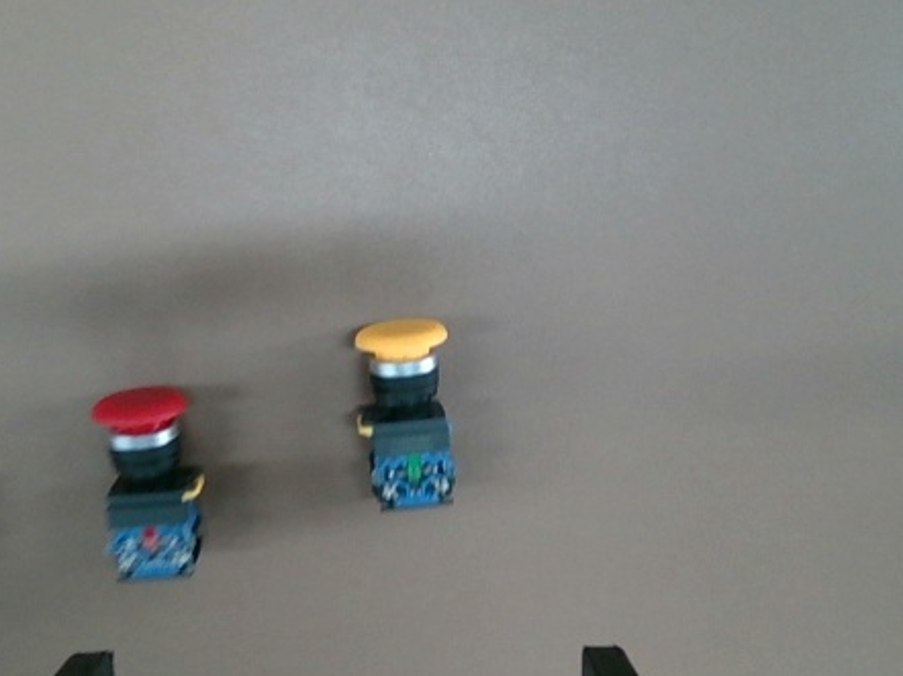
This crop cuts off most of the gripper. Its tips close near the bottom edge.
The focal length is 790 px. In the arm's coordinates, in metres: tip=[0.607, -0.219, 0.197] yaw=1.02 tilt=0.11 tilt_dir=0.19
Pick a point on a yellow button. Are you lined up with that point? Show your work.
Yellow button: at (401, 417)
Spot straight below the gripper: (339, 419)
Gap right in the picture ≈ 0.027 m
Gap up in the picture ≈ 0.006 m
Picture right, in the arm's axes = (cos(yaw), sin(yaw)) = (cos(1.02), sin(1.02)) = (0.523, 0.852)
Picture up, in the arm's axes = (-sin(yaw), cos(yaw)) = (-0.852, 0.523)
Move = gap right * picture right + gap up * picture up = 0.027 * (0.523, 0.852) + 0.006 * (-0.852, 0.523) = (0.009, 0.026) m
Goal = tip + move = (0.607, -0.219) + (0.009, 0.026) = (0.616, -0.193) m
Distance to move = sqrt(0.009^2 + 0.026^2) = 0.028 m
Lined up (within 0.02 m)? 0.028 >= 0.02, so no
